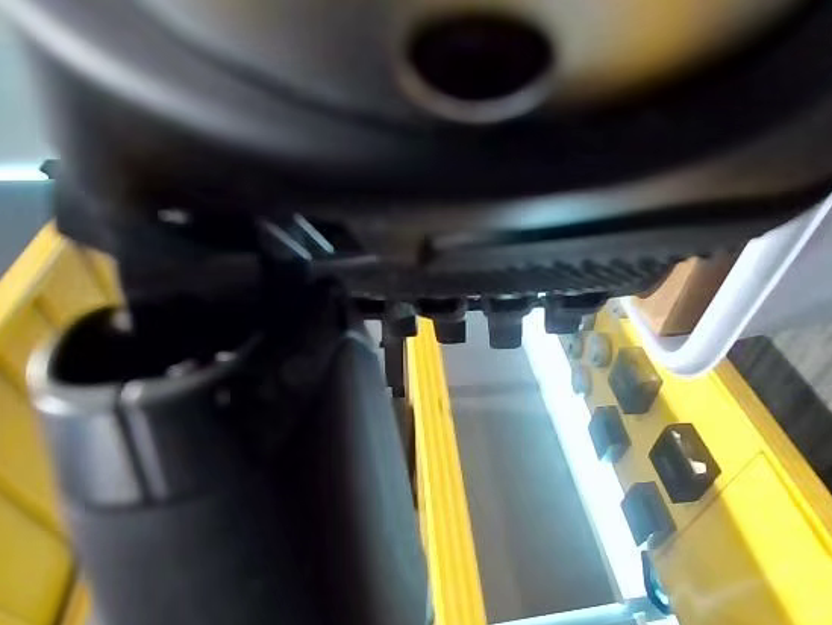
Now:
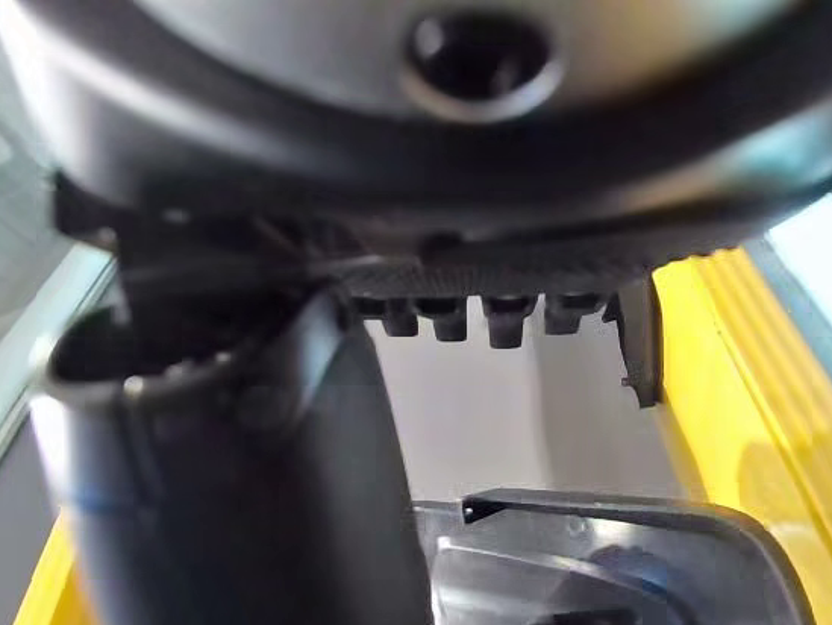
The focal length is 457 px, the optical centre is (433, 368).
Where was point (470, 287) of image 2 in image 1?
on the gripper
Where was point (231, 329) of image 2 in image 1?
on the gripper
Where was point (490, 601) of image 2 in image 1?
hidden
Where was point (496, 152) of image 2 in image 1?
on the gripper
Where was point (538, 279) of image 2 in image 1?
on the gripper
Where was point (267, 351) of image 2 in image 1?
on the gripper
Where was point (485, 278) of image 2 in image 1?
on the gripper
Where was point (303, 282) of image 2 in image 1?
on the gripper
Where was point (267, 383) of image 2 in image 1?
on the gripper
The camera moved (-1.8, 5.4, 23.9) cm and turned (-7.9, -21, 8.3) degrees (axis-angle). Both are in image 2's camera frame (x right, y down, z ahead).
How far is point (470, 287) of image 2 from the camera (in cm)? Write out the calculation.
In image 1: it moves with the camera, so can't triangulate
Depth by eye ≈ 7.5 cm
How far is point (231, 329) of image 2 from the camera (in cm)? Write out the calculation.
In image 1: it moves with the camera, so can't triangulate
Depth by eye ≈ 5.7 cm
